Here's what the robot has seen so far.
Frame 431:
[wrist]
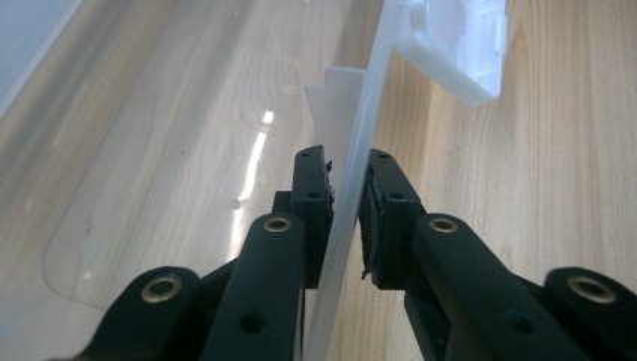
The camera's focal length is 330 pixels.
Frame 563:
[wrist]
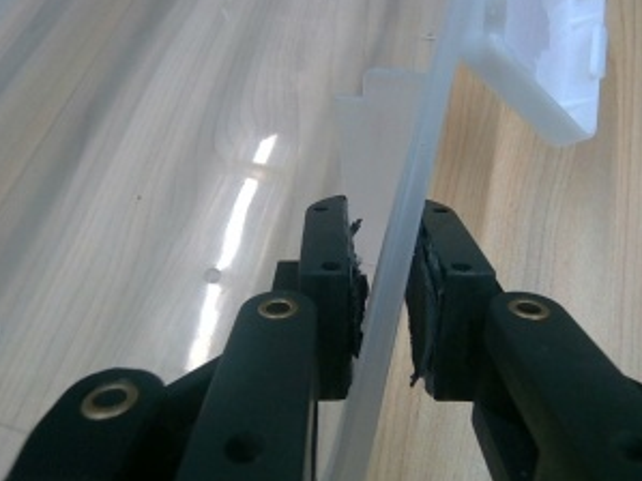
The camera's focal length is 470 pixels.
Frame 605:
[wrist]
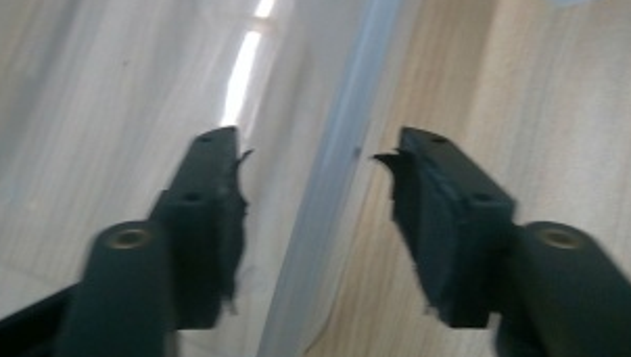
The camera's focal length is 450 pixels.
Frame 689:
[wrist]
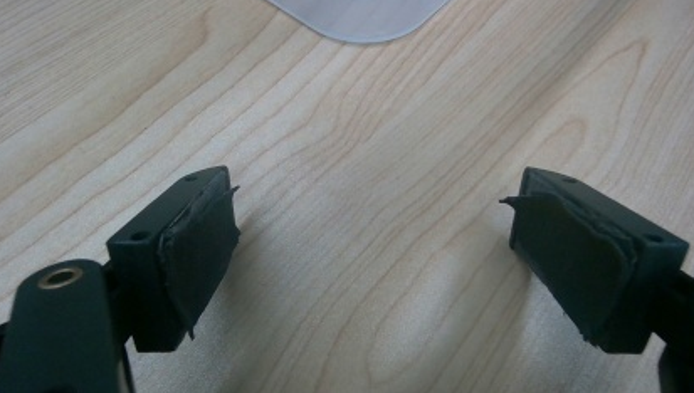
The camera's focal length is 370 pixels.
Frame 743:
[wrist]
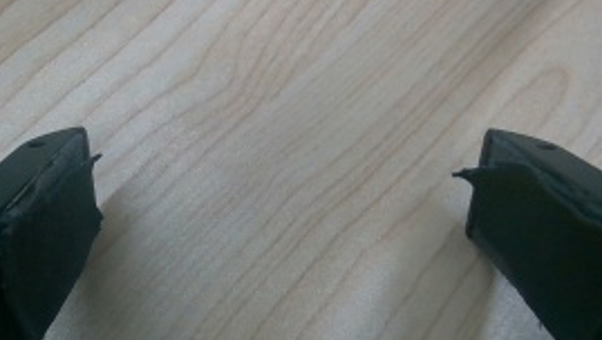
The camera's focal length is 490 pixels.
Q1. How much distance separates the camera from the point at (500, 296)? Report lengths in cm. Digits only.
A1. 10.1

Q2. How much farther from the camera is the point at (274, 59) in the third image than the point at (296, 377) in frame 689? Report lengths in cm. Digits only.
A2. 9.5

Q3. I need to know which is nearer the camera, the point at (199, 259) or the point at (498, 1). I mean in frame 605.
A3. point at (199, 259)

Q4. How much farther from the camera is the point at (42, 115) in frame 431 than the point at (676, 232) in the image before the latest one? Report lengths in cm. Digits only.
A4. 12.1

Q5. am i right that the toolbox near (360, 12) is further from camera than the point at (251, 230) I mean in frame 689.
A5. Yes

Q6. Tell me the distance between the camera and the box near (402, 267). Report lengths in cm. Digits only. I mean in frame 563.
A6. 9.0

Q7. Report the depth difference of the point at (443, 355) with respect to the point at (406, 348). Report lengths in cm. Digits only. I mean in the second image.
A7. -8.1

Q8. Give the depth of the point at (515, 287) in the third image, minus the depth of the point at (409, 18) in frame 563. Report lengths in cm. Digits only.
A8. -15.5

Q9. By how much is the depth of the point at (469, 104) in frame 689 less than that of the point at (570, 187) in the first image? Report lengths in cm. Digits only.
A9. 4.5

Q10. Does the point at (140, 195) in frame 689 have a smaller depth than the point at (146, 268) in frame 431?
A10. Yes

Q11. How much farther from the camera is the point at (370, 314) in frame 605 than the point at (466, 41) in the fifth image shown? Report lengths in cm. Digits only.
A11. 2.9

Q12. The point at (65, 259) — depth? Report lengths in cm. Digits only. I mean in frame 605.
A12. 17.6

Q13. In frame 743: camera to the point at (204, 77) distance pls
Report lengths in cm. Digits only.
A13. 11.4

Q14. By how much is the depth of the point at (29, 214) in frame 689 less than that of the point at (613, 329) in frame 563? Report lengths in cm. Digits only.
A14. 5.4

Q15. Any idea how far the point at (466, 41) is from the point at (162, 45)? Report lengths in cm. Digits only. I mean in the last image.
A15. 7.6

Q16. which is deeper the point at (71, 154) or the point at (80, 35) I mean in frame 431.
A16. point at (80, 35)

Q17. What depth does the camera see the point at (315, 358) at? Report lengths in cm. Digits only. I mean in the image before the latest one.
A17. 8.9

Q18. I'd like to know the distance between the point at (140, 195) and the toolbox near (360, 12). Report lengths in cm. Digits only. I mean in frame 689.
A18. 10.2

